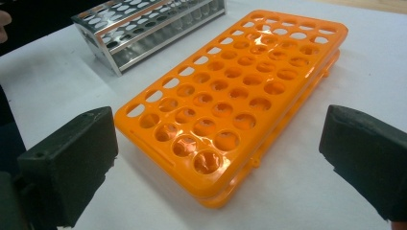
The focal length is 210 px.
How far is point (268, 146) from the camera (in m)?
0.182
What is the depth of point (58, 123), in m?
0.274
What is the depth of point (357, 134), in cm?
6.8
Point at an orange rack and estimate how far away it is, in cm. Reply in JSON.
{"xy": [235, 101], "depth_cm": 17.9}
